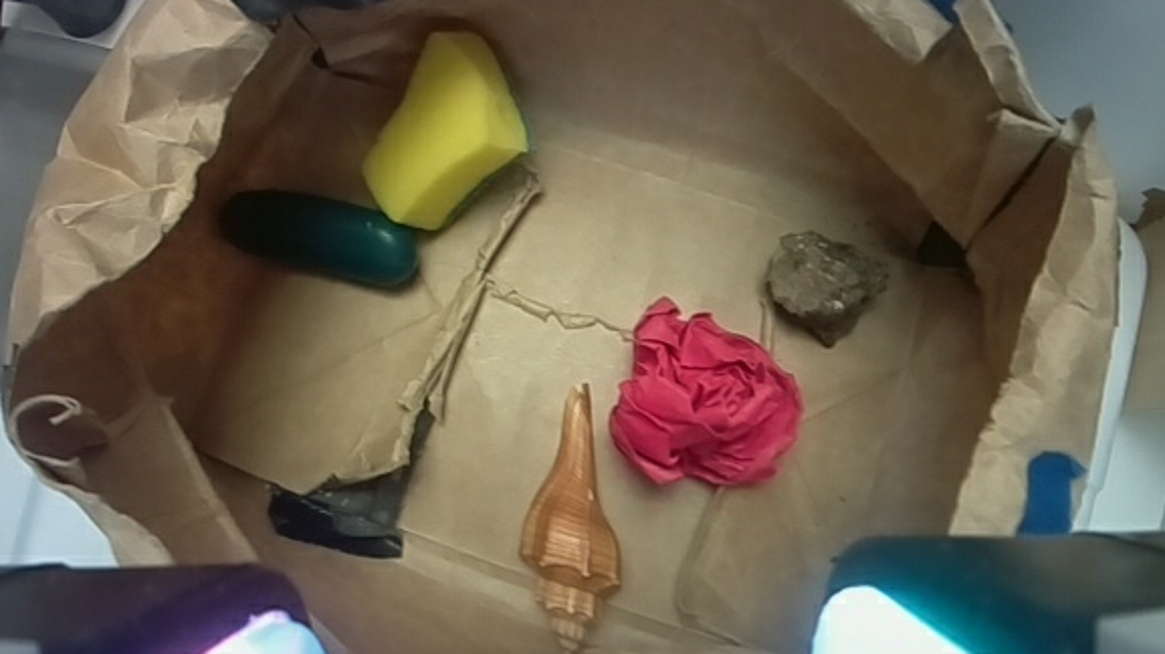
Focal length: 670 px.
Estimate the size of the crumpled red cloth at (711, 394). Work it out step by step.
Actual size ≈ 4.8 cm
Edge pixels: (689, 476), (729, 332)
Size in pixels = √((729 - 689)² + (476 - 332)²) = 149 px
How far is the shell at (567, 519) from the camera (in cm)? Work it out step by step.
Actual size ≈ 2.6 cm
Edge pixels: (523, 528), (602, 513)
Size in pixels = √((602 - 523)² + (528 - 513)²) = 80 px
Distance from the camera = focal length × actual size / size in pixels = 670 × 2.6 / 80 = 21.8 cm
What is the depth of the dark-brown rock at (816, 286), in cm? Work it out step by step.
Actual size ≈ 3.1 cm
Edge pixels: (793, 321), (846, 245)
Size in pixels = √((846 - 793)² + (321 - 245)²) = 93 px
Distance from the camera = focal length × actual size / size in pixels = 670 × 3.1 / 93 = 22.3 cm
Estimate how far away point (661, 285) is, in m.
0.240
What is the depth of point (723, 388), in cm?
19.8
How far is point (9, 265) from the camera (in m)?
0.331
